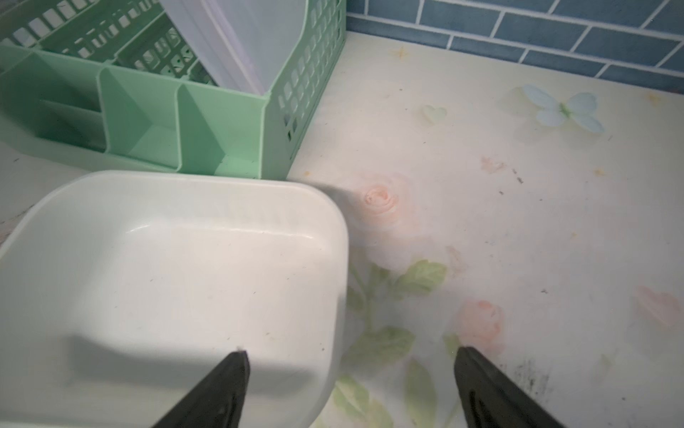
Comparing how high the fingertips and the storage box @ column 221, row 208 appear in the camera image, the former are lower.
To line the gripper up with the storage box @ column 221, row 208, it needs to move 120 mm left.
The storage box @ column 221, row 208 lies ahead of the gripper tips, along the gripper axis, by 149 mm.
